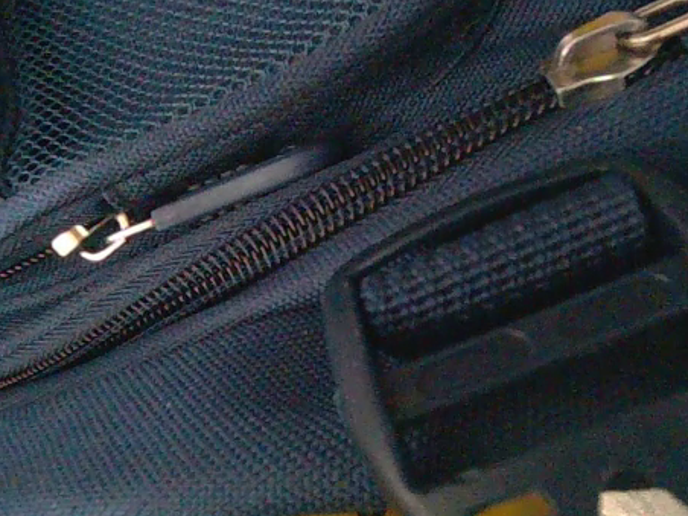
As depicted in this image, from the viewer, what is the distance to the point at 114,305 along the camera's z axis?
93 mm

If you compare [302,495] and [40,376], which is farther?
[40,376]

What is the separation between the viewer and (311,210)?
85 mm

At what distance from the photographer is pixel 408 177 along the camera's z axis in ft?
0.272

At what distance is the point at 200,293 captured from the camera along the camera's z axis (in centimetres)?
9.1

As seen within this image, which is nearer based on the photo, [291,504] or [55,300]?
[291,504]

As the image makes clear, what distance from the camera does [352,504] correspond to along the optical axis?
68 mm

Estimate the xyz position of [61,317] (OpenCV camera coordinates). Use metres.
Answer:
(-0.046, 0.010, 0.098)

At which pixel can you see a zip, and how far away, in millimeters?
[334,221], 85 millimeters

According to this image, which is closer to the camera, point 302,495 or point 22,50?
point 302,495

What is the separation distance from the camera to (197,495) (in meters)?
0.072

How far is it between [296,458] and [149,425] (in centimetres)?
2.5

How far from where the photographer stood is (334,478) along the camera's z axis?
6.8 cm

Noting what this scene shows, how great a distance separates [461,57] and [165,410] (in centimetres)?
6.8

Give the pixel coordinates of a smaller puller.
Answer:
(105, 239)

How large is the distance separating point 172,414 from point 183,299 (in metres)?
0.018

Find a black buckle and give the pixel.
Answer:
(560, 366)

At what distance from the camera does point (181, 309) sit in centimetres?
9.2

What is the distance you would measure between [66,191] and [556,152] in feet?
0.235

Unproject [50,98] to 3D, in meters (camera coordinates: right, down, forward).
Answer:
(-0.048, -0.026, 0.097)
